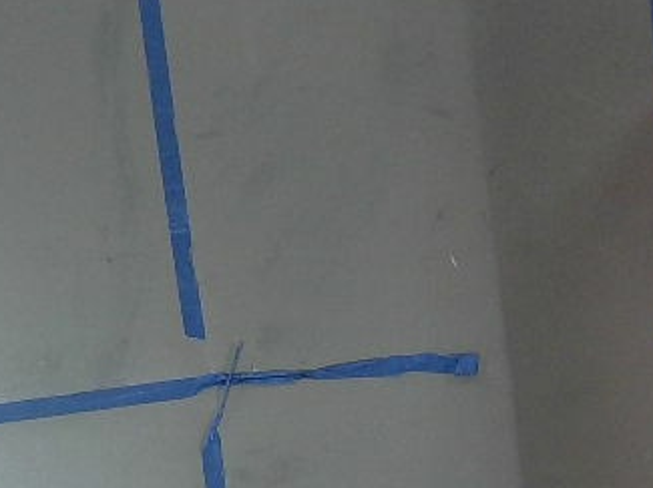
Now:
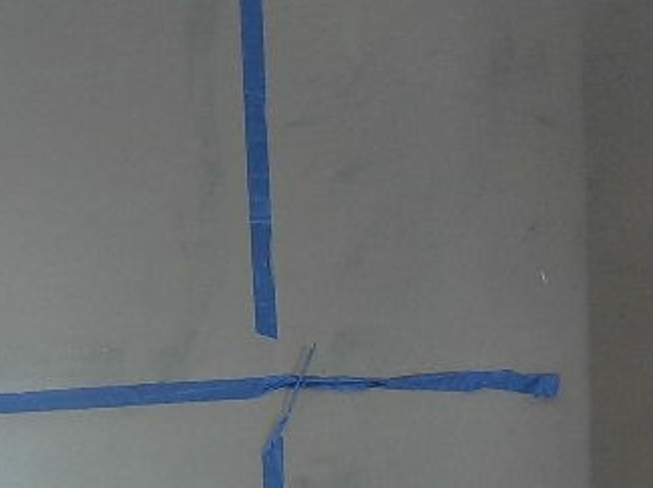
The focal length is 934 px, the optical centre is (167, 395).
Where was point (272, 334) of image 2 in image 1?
[200, 335]
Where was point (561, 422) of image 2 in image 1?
[485, 399]
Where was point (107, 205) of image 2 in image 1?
[34, 226]
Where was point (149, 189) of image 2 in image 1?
[73, 208]
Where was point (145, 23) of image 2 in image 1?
[55, 53]
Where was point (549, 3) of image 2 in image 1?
[434, 2]
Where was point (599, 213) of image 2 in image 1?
[502, 197]
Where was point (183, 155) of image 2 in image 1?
[102, 174]
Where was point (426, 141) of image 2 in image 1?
[330, 142]
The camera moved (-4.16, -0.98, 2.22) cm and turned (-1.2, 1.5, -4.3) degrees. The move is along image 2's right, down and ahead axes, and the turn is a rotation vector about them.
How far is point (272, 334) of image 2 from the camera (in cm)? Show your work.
Same point in image 1: (200, 335)
Lens distortion: small
Without the rotation = (200, 335) rotated by (1.2, -1.5, 4.3) degrees = (181, 317)
Shift in x = 181 - 272 = -91 px
Pixels from centre = 181 - 167 = 14 px
Depth = (focal length × move right - pixels from centre × move ahead) / shift = (934 × (-4.16) - 14 × 2.22) / (-91) = (-3885.44 - 31.08) / (-91) = -3916.52 / (-91) = 43.0 cm
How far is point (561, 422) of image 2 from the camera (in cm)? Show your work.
Same point in image 1: (485, 399)
Lens distortion: small
Without the rotation = (485, 399) rotated by (1.2, -1.5, 4.3) degrees = (457, 402)
Shift in x = 457 - 561 = -104 px
Pixels from centre = 457 - 167 = 290 px
Depth = (focal length × move right - pixels from centre × move ahead) / shift = (934 × (-4.16) - 290 × 2.22) / (-104) = (-3885.44 - 643.8) / (-104) = -4529.24 / (-104) = 43.6 cm
